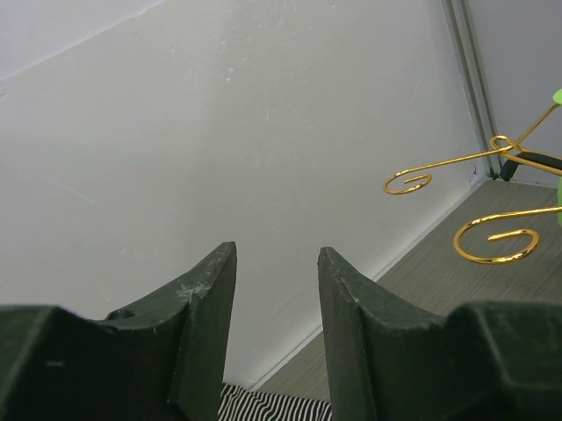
the surface at (478, 289) distance from viewpoint: 21.5 inches
line length the surface at (367, 168) to the surface at (496, 259): 10.3 inches
depth at the surface at (152, 303): 3.2 inches
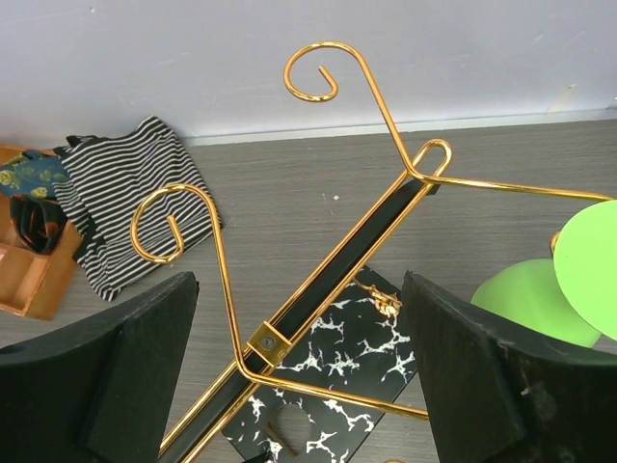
the surface at (451, 427) distance from viewpoint: 4.0 inches
line length the surface at (99, 369) to the surface at (121, 330): 0.4 inches
depth at the surface at (99, 369): 3.1 inches
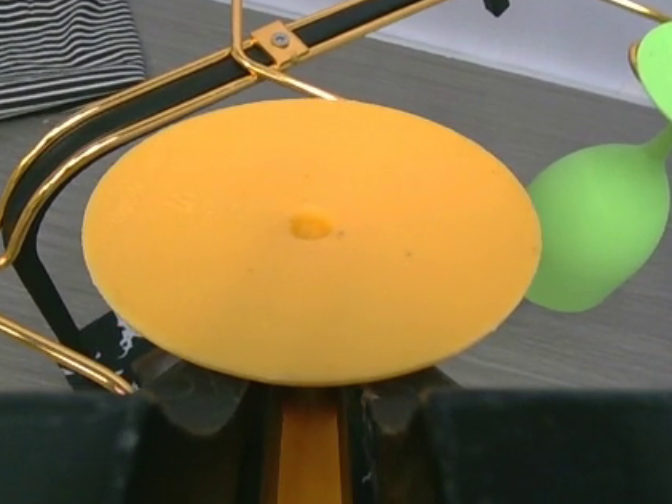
the surface at (414, 26) distance from viewpoint: 25.9 inches
line length the surface at (42, 329) to the surface at (414, 26): 18.4 inches
depth at the surface at (219, 313): 3.6 inches
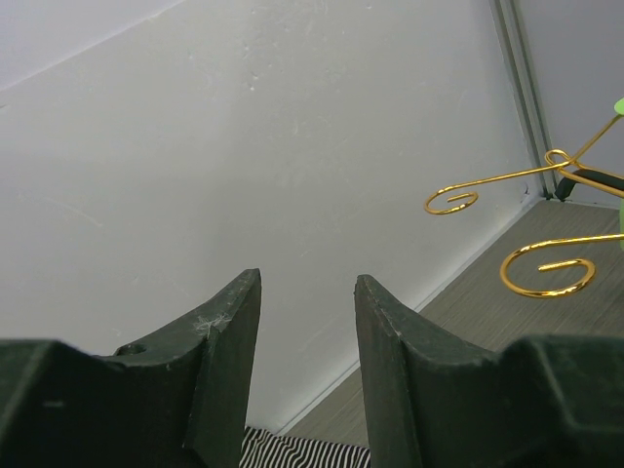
the surface at (315, 368) distance from viewpoint: 25.0 inches
line length the surface at (377, 175) to the surface at (402, 393): 22.0 inches
depth at the surface at (515, 192): 30.0 inches
